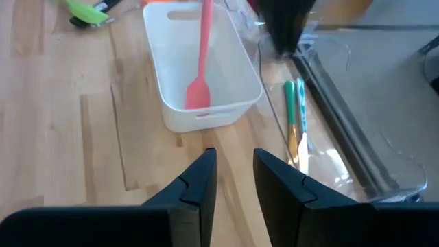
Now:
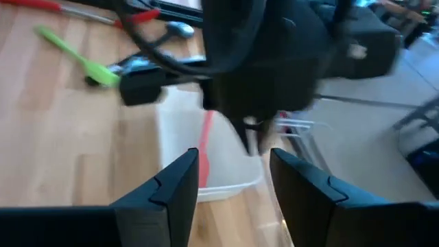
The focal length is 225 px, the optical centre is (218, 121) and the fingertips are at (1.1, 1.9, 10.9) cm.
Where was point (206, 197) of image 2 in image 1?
[211, 122]
